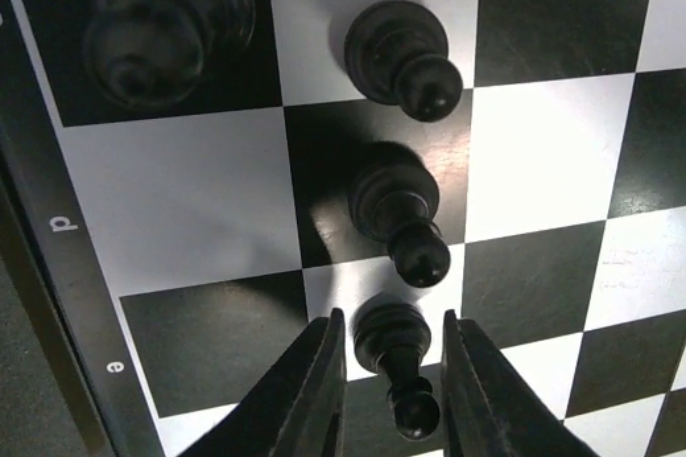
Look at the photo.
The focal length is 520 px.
What distance is the black pawn near (x=397, y=45) from the camera at? Answer in millimetres. Reply in plain English.
Its depth is about 69 mm.

how far left right up down to get on the black pawn near (x=397, y=45)
Answer in millimetres. Reply in plain English.
0 mm right and 55 mm up in the gripper's own frame.

